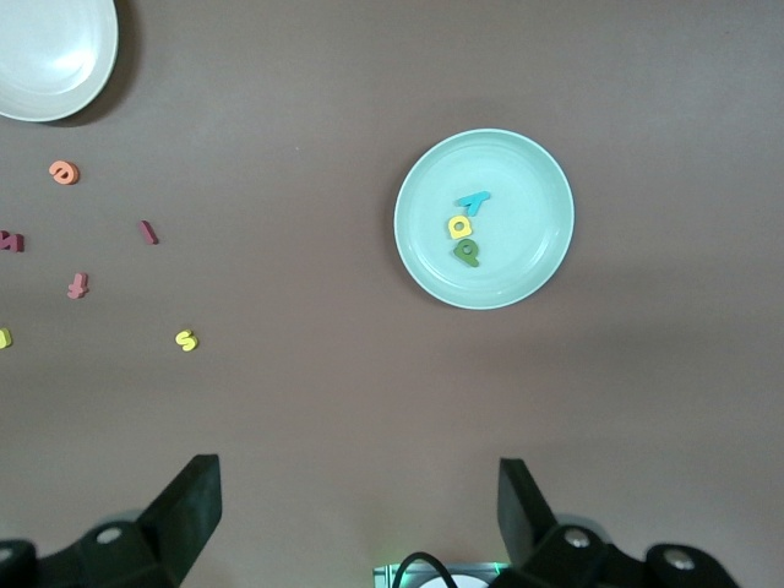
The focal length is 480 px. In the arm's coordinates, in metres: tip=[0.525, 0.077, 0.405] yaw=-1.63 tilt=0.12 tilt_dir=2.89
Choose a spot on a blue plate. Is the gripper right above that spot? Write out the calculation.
Blue plate: at (518, 241)
Where the gripper would land: (390, 266)
Gap right in the image ≈ 0.149 m
Gap up in the image ≈ 0.029 m
Image right, in the arm's axes = (cos(yaw), sin(yaw)) = (cos(-1.63), sin(-1.63)) = (-0.059, -0.998)
Image up, in the arm's axes = (-sin(yaw), cos(yaw)) = (0.998, -0.059)
Move = gap right × image right + gap up × image up = 0.149 × (-0.059, -0.998) + 0.029 × (0.998, -0.059) = (0.020, -0.150) m
Target = tip + move = (0.525, 0.077) + (0.020, -0.150) = (0.545, -0.073) m
Distance to move = √(0.020² + (-0.150)²) = 0.151 m
Lined up (within 0.02 m)? 0.151 ≥ 0.02, so no
